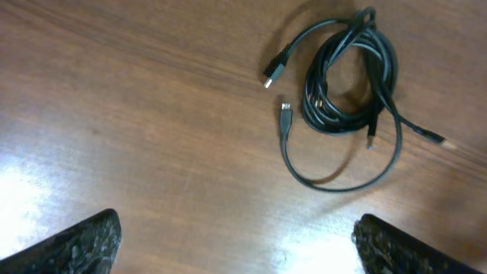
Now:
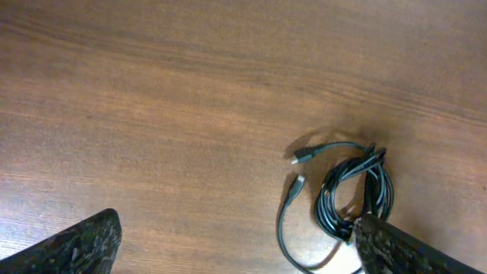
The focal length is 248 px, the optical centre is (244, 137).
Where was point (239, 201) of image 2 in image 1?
[247, 241]
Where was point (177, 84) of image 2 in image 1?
[199, 104]
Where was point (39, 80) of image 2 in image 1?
[38, 80]
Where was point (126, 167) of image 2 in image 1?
[133, 192]
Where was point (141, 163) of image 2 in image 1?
[150, 190]
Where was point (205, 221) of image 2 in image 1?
[209, 255]
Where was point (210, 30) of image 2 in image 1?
[251, 34]
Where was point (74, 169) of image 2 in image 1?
[78, 187]
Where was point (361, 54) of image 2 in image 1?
[440, 91]
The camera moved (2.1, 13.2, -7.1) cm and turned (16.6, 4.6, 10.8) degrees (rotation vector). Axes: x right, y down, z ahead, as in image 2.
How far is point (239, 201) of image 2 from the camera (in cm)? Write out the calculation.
In image 1: (247, 241)
Lens distortion: small
With the camera's turn undone = (247, 241) rotated by (-16.6, -4.6, -10.8) degrees = (257, 339)
Shift in y = 339 - 201 = 138 px
Pixels from centre = 339 - 137 = 202 px
Depth = (focal length * move down - pixels from centre * move ahead) / shift = (248 * 13.2 - 202 * (-7.1)) / 138 = (3273.6 - (-1434.2)) / 138 = 4707.8 / 138 = 34.1 cm
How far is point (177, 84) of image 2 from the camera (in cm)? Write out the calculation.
In image 1: (199, 104)
Lens distortion: small
With the camera's turn undone = (199, 104) rotated by (-16.6, -4.6, -10.8) degrees = (179, 187)
Shift in y = 187 - 84 = 103 px
Pixels from centre = 187 - 137 = 50 px
Depth = (focal length * move down - pixels from centre * move ahead) / shift = (248 * 13.2 - 50 * (-7.1)) / 103 = (3273.6 - (-355)) / 103 = 3628.6 / 103 = 35.2 cm
